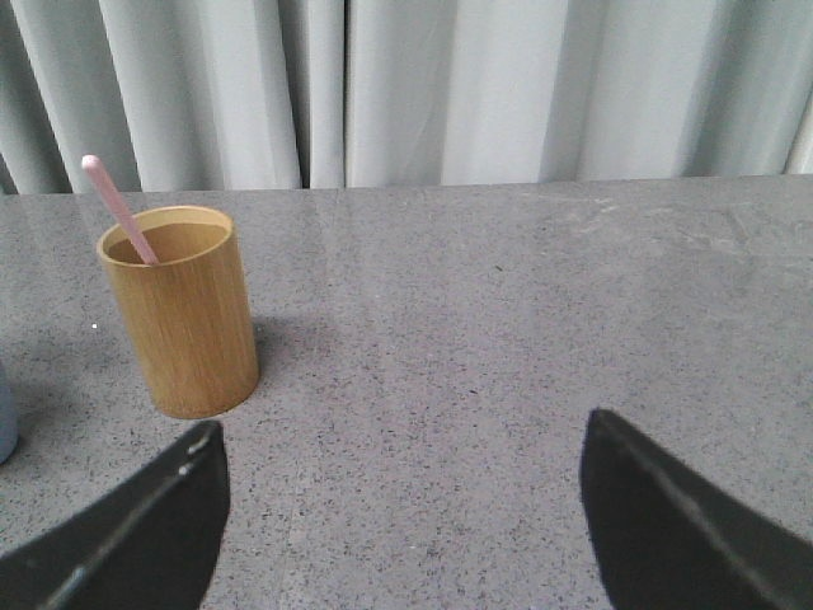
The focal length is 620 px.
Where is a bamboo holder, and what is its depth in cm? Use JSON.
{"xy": [184, 304], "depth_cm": 38.7}
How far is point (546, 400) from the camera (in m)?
0.453
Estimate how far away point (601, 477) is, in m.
0.104
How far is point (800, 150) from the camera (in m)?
0.772
